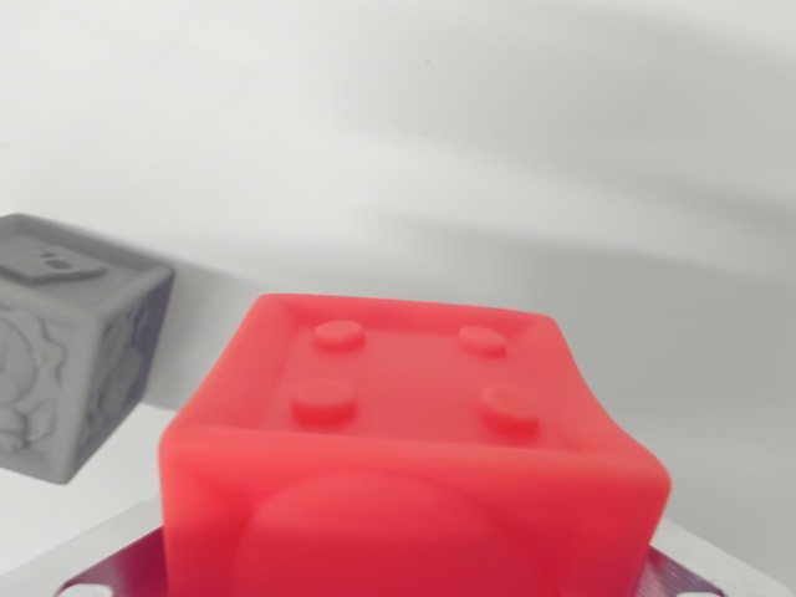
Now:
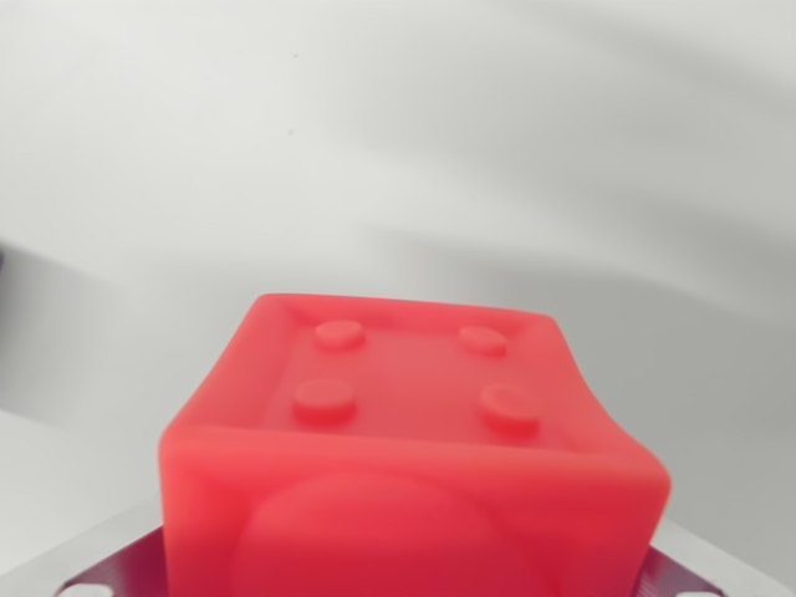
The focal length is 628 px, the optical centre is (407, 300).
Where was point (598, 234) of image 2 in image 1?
[715, 193]
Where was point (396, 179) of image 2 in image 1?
[523, 163]
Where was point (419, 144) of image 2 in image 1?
[544, 129]
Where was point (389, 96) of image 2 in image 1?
[514, 87]
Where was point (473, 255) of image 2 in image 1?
[598, 225]
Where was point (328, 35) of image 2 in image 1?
[457, 39]
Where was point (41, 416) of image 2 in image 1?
hidden
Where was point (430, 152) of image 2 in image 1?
[554, 134]
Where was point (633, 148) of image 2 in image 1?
[743, 110]
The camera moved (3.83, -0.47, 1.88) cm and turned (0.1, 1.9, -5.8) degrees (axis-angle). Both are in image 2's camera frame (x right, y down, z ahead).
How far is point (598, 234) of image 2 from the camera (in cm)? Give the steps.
Match in image 1: (715, 193)
Lens distortion: small
Corrected for the turn = (715, 193) rotated by (-0.1, -1.9, 5.8) degrees = (698, 226)
Disparity in x = 698 - 598 = 100 px
Pixels from centre = 698 - 407 = 291 px
Depth = (focal length * move right - pixels from centre * move ahead) / disparity = (628 * 3.83 - 291 * 1.88) / 100 = (2405.24 - 547.08) / 100 = 1858.16 / 100 = 18.6 cm
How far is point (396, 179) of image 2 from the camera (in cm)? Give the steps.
Match in image 1: (523, 163)
Lens distortion: small
Corrected for the turn = (523, 163) rotated by (-0.1, -1.9, 5.8) degrees = (515, 176)
Disparity in x = 515 - 396 = 119 px
Pixels from centre = 515 - 407 = 108 px
Depth = (focal length * move right - pixels from centre * move ahead) / disparity = (628 * 3.83 - 108 * 1.88) / 119 = (2405.24 - 203.04) / 119 = 2202.2 / 119 = 18.5 cm
